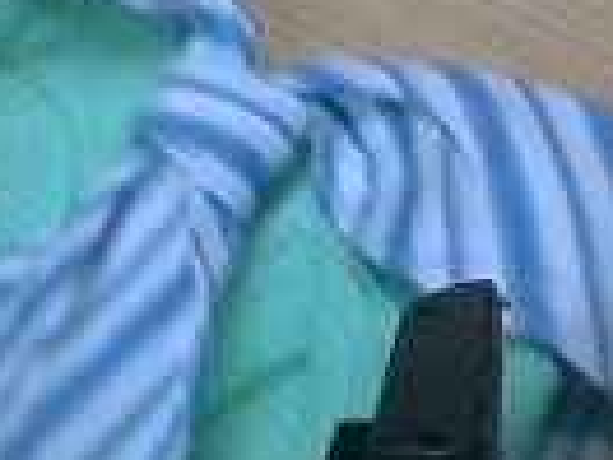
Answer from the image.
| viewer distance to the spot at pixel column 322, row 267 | 13cm |
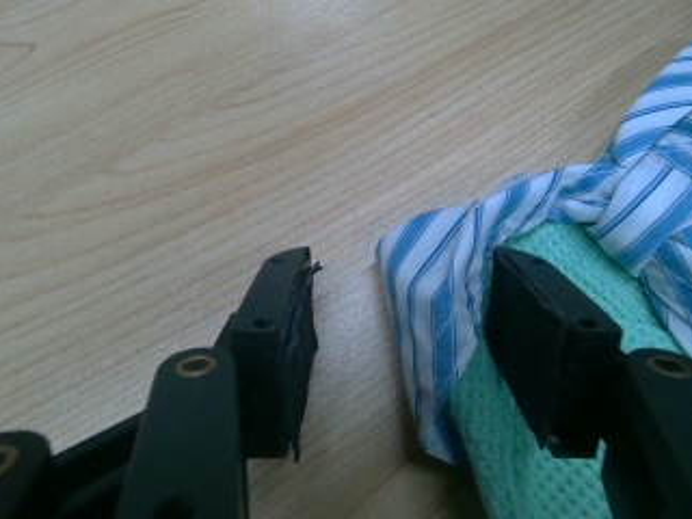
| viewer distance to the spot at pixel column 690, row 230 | 10cm |
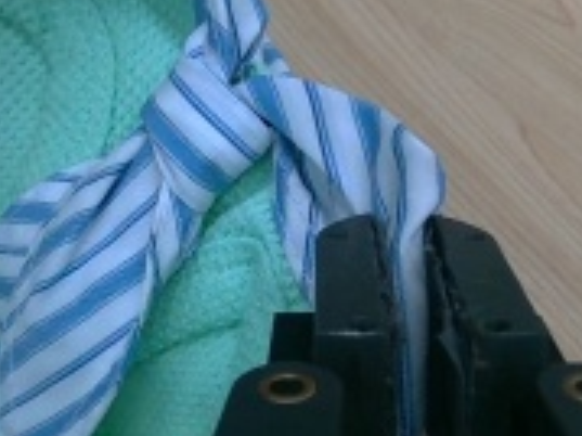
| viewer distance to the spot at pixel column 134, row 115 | 13cm |
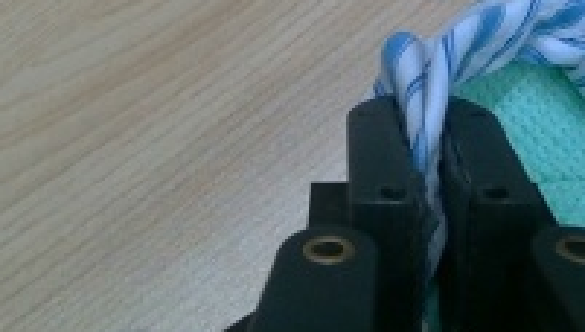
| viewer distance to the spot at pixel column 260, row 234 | 13cm |
